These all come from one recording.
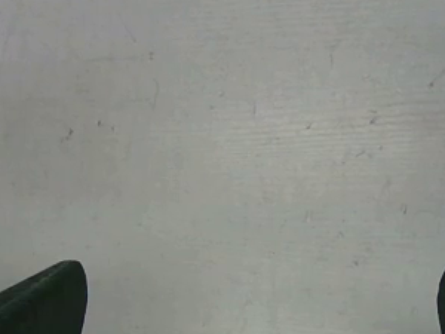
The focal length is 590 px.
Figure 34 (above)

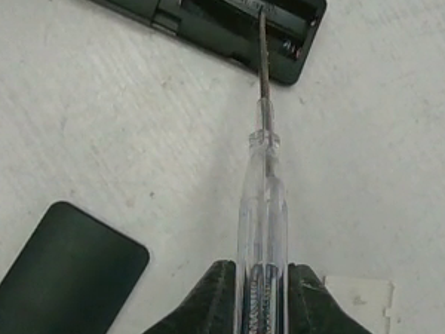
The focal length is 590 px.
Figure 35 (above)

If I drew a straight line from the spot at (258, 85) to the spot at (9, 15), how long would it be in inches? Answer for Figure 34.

8 inches

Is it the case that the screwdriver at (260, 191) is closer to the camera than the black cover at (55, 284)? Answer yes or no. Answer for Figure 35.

yes

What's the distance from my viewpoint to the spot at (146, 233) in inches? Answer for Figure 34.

15 inches

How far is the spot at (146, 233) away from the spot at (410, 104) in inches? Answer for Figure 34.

7 inches

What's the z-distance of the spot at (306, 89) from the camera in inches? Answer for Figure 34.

13 inches

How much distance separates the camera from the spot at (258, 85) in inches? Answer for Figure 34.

14 inches

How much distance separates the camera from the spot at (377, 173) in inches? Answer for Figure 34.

12 inches

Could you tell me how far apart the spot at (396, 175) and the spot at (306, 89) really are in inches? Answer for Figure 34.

3 inches

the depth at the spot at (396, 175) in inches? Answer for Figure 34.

12 inches

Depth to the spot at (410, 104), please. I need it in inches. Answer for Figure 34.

12 inches

